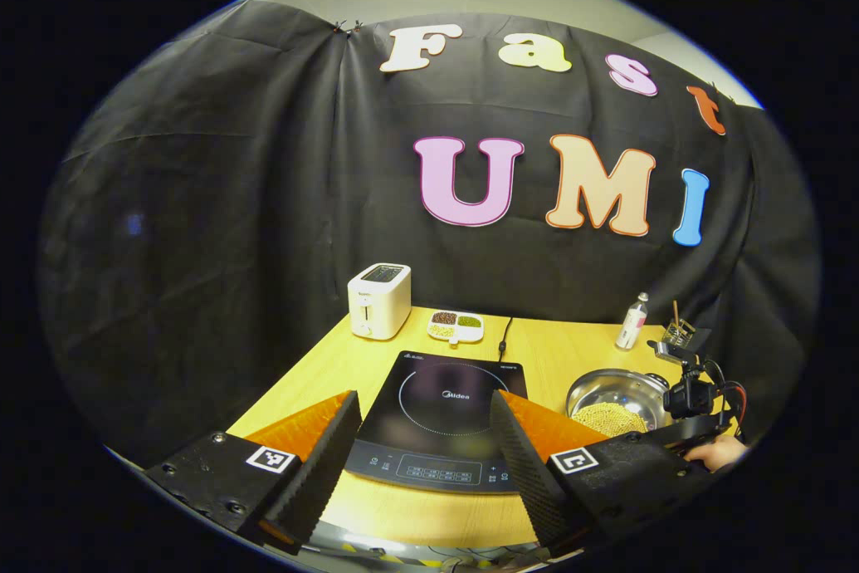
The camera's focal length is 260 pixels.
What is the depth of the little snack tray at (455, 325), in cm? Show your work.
Real size ≈ 15.7 cm
Edge pixels: (427, 325), (484, 331)
Apparent size = √((484 - 427)² + (331 - 325)²) = 57 px
Distance from the camera = focal length × real size / apparent size = 260 × 15.7 / 57 = 71.6 cm
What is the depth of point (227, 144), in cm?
41.2
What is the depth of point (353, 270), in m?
0.872
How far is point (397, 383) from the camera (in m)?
0.452
